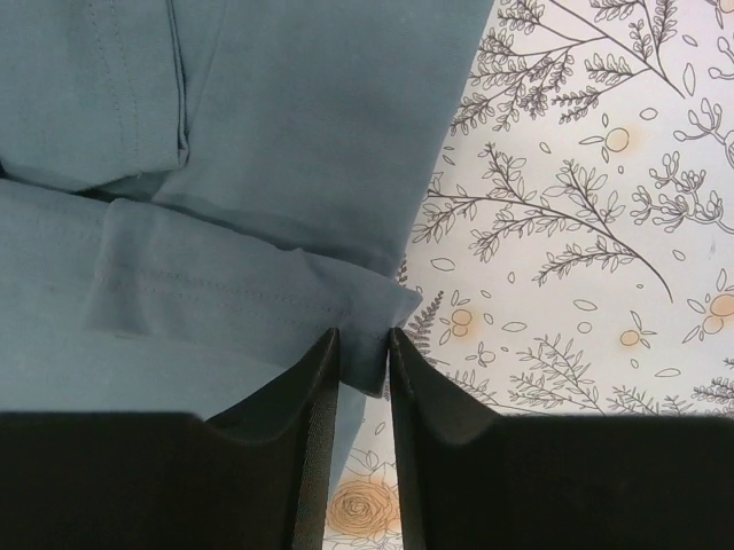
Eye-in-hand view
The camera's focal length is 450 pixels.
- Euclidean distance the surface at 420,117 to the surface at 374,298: 6.8 cm
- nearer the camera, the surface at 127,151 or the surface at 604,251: The surface at 127,151
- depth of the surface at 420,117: 16.2 cm
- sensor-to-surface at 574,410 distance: 22.0 cm
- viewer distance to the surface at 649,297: 19.7 cm
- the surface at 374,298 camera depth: 16.5 cm
